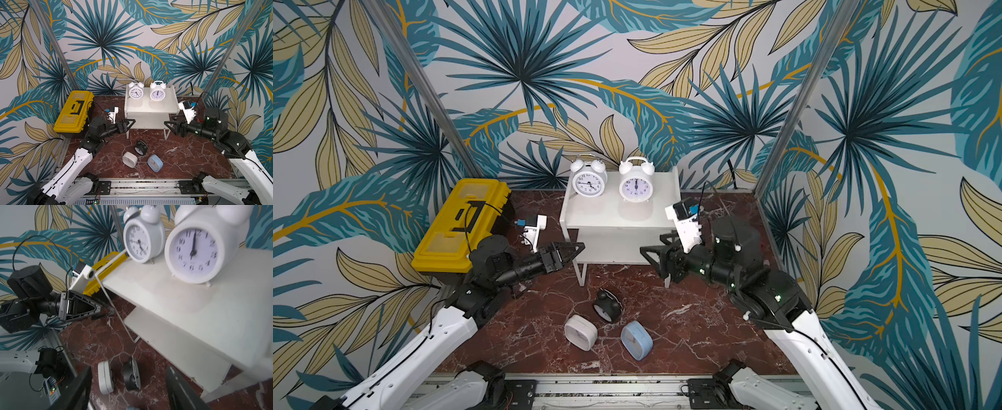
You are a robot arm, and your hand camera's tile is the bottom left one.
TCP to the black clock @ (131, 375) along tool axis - 0.173 metres
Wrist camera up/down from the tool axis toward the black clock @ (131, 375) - down
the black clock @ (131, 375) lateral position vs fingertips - 0.010 metres right
